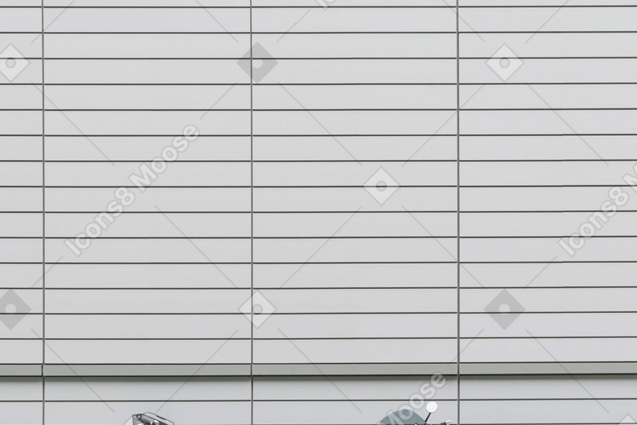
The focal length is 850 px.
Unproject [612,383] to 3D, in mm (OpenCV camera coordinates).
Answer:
(2765, 1610, 7792)

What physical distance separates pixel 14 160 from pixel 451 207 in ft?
13.5

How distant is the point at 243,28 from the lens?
8.13 meters

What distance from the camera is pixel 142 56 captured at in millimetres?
8171

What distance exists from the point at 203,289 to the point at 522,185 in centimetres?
316

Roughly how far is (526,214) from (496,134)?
0.81 meters

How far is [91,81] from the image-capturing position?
817 cm

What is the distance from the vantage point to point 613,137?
788 centimetres

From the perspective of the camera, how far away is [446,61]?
315 inches

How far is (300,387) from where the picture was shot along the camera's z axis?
793 cm

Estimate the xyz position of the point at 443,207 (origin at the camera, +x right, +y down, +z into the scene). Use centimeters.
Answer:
(118, -4, 794)

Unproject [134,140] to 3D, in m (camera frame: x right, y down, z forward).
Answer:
(-1.72, -0.68, 8.14)

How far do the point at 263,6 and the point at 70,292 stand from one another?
3246mm

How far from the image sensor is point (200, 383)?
26.3ft

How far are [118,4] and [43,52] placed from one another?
0.84 meters

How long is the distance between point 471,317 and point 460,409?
86 centimetres

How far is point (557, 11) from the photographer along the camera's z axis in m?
7.96

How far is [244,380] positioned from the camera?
7972 millimetres
